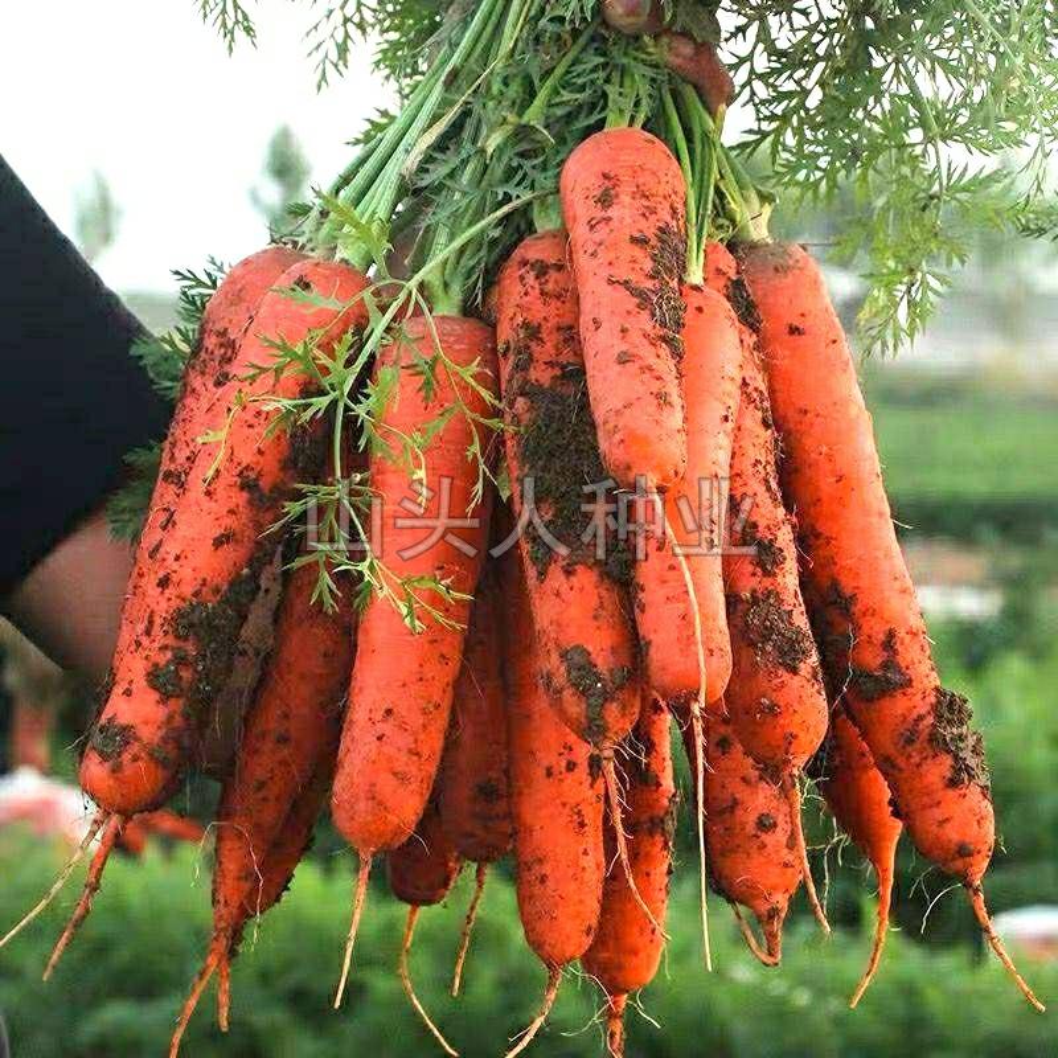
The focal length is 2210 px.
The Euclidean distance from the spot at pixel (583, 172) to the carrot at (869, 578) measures fifteen centimetres.
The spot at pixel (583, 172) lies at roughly sixty-three centimetres from the camera.
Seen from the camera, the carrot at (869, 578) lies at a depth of sixty-six centimetres.
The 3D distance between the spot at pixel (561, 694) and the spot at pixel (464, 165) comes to seventeen centimetres.
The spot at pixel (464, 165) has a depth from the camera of sixty-six centimetres.
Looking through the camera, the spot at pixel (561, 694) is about sixty centimetres away.
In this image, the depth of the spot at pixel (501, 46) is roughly sixty-five centimetres.
